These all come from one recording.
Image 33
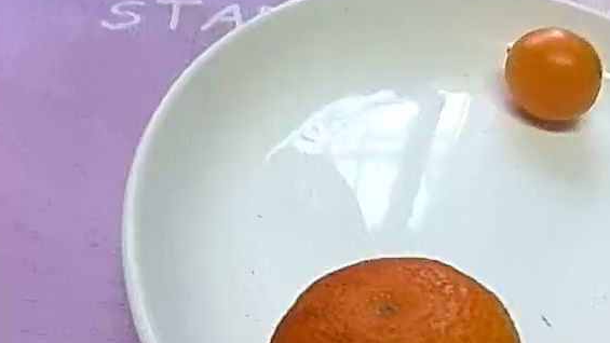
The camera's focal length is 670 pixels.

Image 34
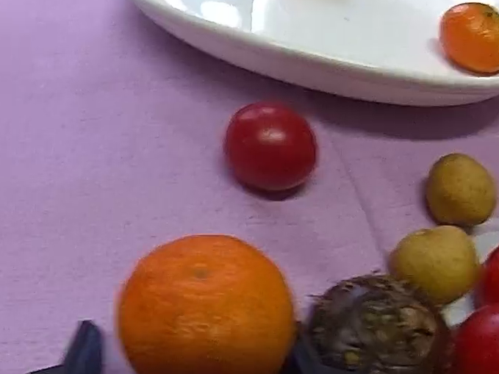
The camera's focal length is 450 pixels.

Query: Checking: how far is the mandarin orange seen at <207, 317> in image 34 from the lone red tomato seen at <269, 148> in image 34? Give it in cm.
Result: About 6.9 cm.
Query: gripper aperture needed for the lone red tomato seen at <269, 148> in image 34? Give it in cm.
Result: About 3.2 cm.
